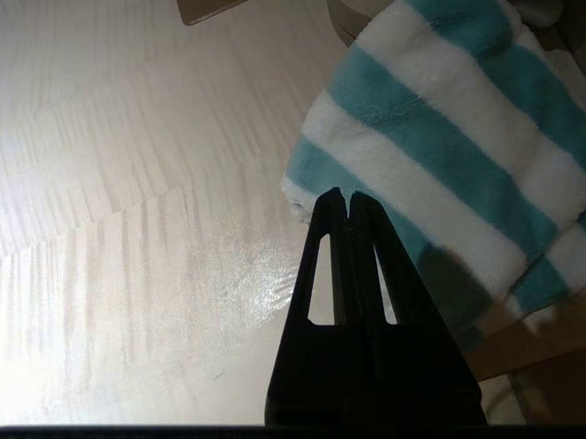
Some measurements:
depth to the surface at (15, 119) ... 39.3 centimeters
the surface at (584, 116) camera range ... 20.5 centimeters
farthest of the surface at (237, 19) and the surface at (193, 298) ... The surface at (237, 19)
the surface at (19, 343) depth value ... 32.8 centimeters
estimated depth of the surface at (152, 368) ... 29.3 centimeters
